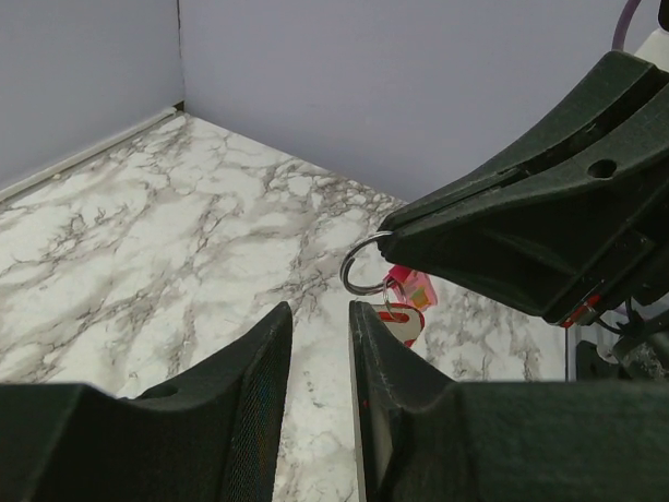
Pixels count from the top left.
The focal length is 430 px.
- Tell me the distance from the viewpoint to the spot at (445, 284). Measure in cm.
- Approximately 58.4cm
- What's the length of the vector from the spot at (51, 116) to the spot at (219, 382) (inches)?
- Approximately 26.3in
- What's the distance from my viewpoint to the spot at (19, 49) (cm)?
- Approximately 52.2cm
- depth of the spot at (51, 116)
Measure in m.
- Approximately 0.595m
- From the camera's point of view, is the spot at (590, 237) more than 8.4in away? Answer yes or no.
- No
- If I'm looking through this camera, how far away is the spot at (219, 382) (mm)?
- Approximately 79mm
